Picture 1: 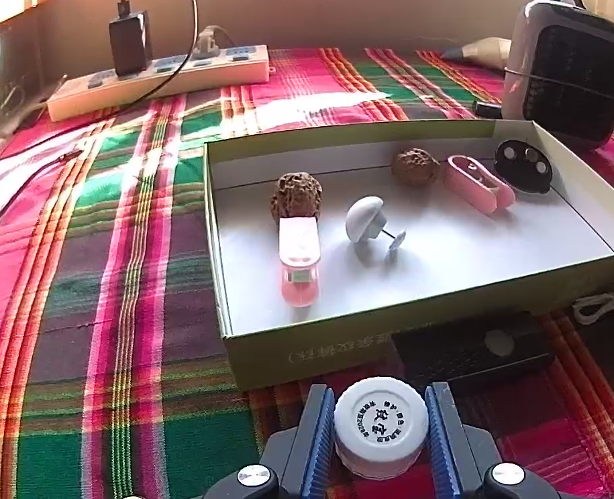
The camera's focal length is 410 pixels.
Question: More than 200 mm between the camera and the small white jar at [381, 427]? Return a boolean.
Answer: false

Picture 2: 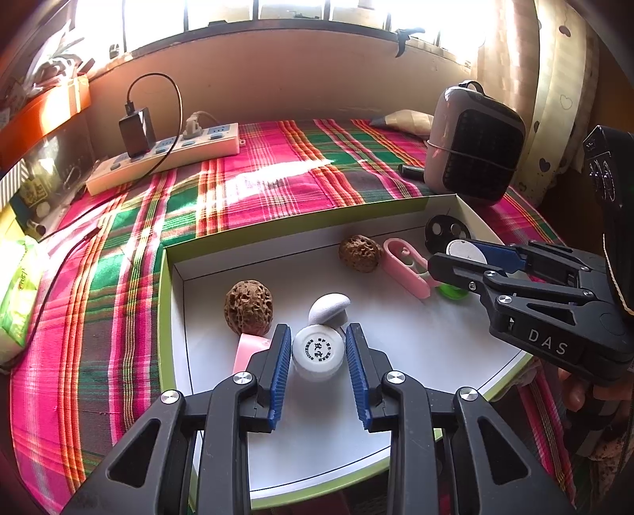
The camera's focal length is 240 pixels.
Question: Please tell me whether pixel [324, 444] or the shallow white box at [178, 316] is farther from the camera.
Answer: the shallow white box at [178, 316]

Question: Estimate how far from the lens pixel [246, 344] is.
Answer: roughly 113 mm

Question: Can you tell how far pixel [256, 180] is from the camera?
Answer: roughly 242 mm

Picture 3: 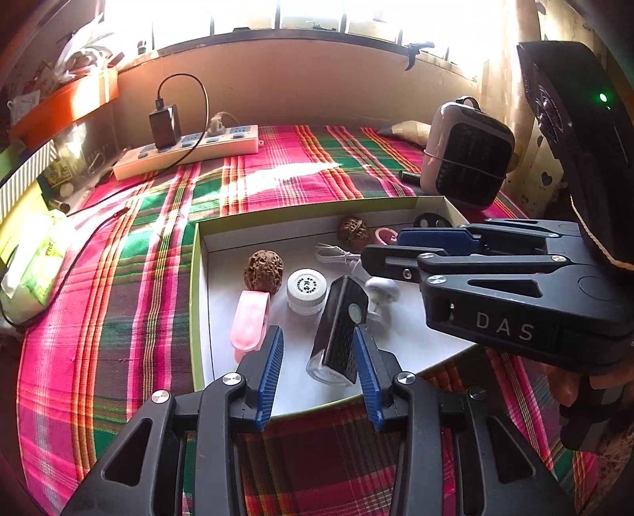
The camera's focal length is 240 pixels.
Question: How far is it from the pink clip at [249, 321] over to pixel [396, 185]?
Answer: roughly 256 mm

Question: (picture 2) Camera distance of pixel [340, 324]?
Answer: roughly 132 mm

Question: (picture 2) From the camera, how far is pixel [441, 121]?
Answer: roughly 190 mm

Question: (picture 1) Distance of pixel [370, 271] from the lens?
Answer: roughly 204 mm

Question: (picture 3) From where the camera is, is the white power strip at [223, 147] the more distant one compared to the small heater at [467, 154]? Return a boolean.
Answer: true

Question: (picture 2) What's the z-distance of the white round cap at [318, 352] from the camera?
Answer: roughly 114 mm

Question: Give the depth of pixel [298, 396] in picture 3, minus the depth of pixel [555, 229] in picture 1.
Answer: -98 mm

